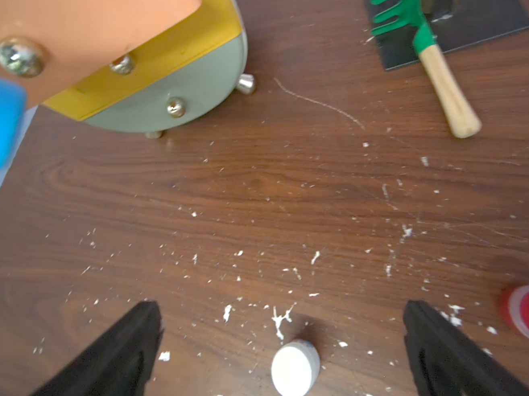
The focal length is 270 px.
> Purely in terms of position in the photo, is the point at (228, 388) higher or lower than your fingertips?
In the photo, the point at (228, 388) appears lower than the fingertips.
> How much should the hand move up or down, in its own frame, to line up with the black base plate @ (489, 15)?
Move the gripper 9.1 cm up.
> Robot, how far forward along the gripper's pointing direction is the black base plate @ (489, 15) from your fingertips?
About 26.8 cm, forward only.
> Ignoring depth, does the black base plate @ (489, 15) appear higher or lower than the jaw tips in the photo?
In the photo, the black base plate @ (489, 15) appears higher than the jaw tips.
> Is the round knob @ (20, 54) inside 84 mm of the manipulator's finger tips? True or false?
False
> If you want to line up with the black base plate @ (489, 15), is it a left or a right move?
I'm going with right.
